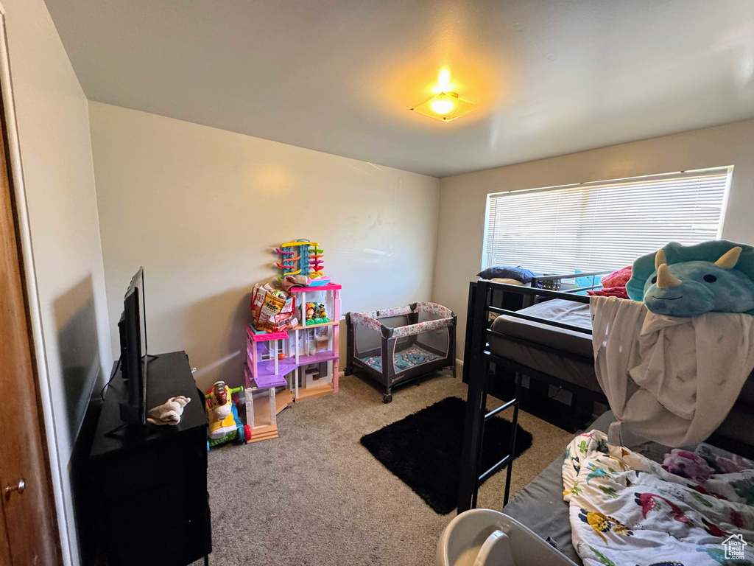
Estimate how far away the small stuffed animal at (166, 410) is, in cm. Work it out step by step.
Endpoints: (148, 422), (190, 398)
Actual size ≈ 19.7 cm
Size in the image = √((190 − 148)² + (422 − 398)²) = 48 px
Focal length ≈ 300 px
Depth = focal length × actual size ÷ size in the image = 300 × 19.7 ÷ 48 = 123.1 cm
